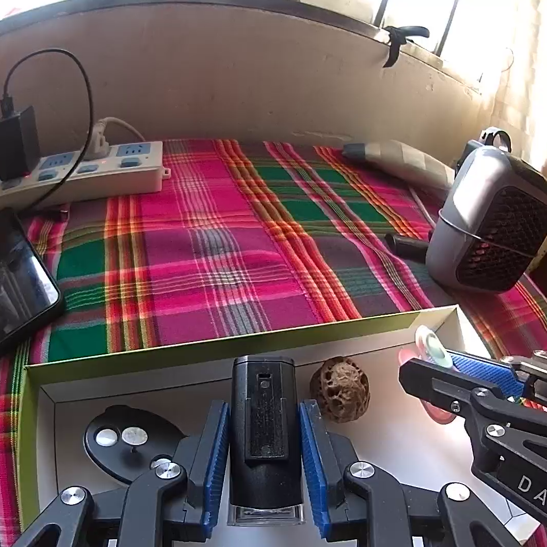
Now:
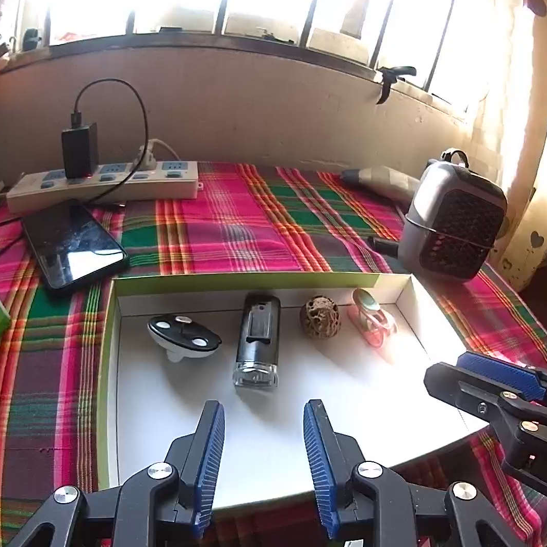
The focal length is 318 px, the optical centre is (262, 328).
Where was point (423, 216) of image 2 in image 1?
[467, 219]
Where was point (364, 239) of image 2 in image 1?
[381, 238]
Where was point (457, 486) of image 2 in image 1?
on the gripper
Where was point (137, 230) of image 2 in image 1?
[80, 248]
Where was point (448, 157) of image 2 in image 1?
[490, 139]
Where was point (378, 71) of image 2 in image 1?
[384, 30]
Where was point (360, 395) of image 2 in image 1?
hidden
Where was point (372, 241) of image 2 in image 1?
[391, 241]
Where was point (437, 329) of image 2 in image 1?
hidden
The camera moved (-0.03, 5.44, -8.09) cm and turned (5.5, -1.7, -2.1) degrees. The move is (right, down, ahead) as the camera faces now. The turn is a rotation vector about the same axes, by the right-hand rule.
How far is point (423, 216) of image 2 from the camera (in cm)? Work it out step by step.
In image 1: (467, 219)
Lens distortion: too large to triangulate
Depth by eye ≈ 27.4 cm
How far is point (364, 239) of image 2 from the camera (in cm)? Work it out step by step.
In image 1: (381, 238)
Lens distortion: too large to triangulate
Depth by eye ≈ 36.1 cm
